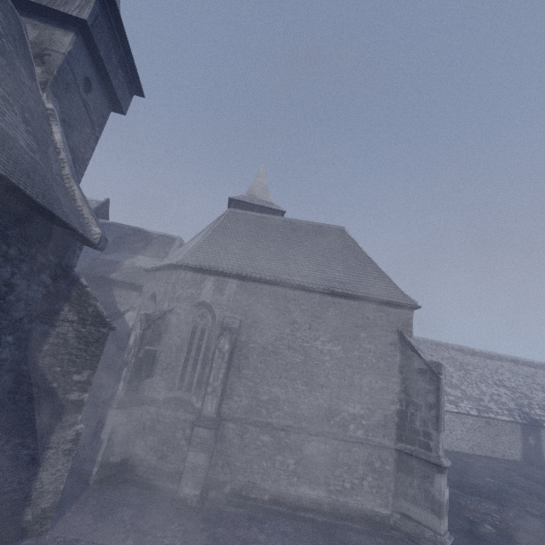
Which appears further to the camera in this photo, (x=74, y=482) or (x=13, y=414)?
(x=74, y=482)

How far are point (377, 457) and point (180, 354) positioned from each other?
8.10 metres

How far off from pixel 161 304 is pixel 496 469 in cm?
2394

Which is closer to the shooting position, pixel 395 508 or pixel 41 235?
pixel 41 235

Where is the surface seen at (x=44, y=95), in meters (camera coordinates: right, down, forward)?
(-6.80, -5.27, 8.13)

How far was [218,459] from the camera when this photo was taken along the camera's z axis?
953 centimetres

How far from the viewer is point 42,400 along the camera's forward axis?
21.3 feet

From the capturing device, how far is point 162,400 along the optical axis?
400 inches

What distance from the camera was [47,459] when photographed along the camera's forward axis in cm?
648

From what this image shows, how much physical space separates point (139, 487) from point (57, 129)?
37.3 ft

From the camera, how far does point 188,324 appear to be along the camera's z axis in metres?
11.1

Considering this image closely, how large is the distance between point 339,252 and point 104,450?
39.4ft

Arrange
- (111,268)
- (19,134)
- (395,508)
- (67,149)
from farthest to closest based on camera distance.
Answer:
(111,268) > (395,508) > (67,149) > (19,134)

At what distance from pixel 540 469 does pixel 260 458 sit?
2439cm

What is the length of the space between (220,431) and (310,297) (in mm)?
5945

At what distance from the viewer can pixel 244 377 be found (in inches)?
409

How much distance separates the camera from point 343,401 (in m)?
10.1

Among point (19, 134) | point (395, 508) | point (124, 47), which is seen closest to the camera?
point (19, 134)

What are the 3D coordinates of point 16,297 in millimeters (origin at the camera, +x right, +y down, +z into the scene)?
(-5407, 531, 5758)

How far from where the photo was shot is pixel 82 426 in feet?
22.9

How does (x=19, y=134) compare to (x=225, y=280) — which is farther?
(x=225, y=280)

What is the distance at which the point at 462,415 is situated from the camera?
71.9 feet

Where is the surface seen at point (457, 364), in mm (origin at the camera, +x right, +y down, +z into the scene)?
(18532, 9245, 27266)
